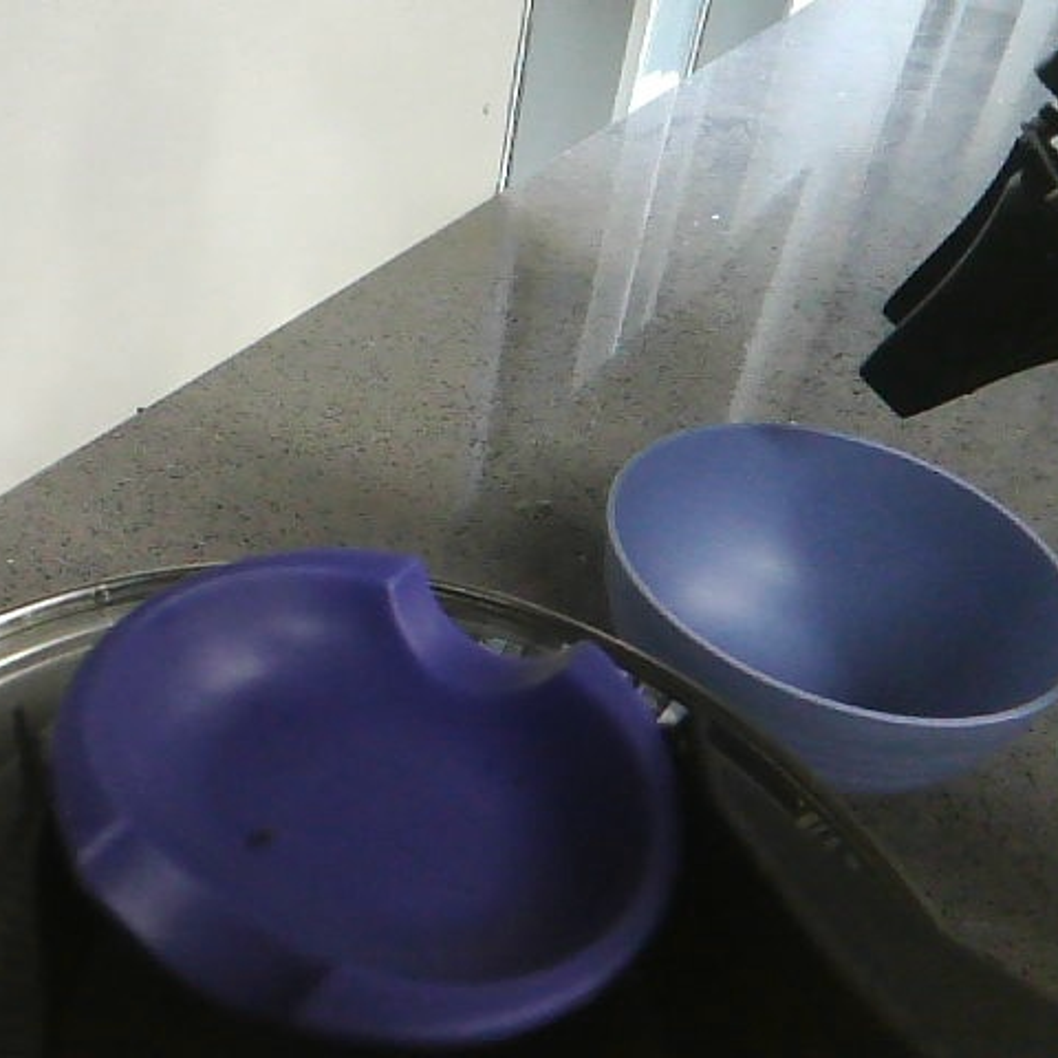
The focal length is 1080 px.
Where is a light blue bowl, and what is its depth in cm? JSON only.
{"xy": [845, 589], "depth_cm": 41.6}
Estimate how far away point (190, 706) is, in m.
0.114
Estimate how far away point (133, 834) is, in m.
0.098
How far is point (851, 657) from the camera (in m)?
0.398
